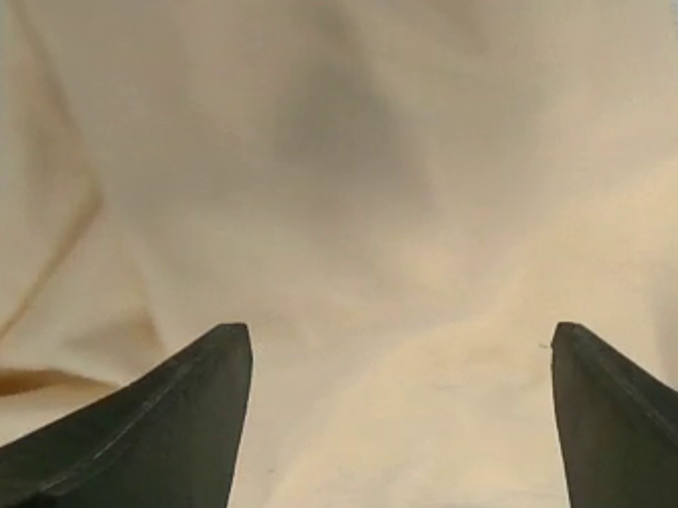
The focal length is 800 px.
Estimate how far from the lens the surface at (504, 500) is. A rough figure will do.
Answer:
In camera coordinates, the surface at (504, 500) has a depth of 11 inches.
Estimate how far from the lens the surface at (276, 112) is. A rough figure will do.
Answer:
In camera coordinates, the surface at (276, 112) has a depth of 7 inches.
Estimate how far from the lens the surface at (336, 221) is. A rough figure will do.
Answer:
In camera coordinates, the surface at (336, 221) has a depth of 8 inches.
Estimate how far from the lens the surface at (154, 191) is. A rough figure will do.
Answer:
In camera coordinates, the surface at (154, 191) has a depth of 7 inches.
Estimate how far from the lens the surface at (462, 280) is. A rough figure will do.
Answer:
In camera coordinates, the surface at (462, 280) has a depth of 9 inches.
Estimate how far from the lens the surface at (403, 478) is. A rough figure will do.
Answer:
In camera coordinates, the surface at (403, 478) has a depth of 11 inches.
